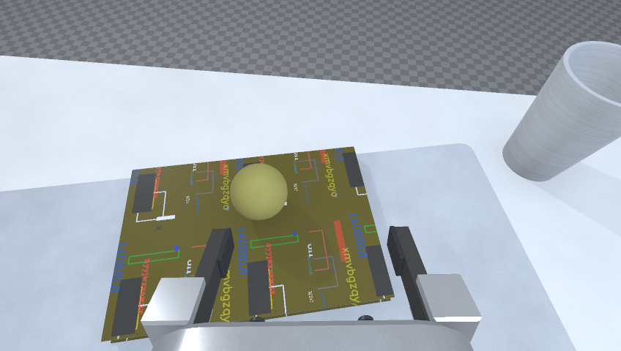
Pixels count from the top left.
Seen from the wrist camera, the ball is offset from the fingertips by 33mm left.
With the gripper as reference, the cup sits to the right.
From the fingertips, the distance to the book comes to 72mm.
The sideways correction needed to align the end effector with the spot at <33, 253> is 200mm left.
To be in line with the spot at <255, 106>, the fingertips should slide 53mm left.
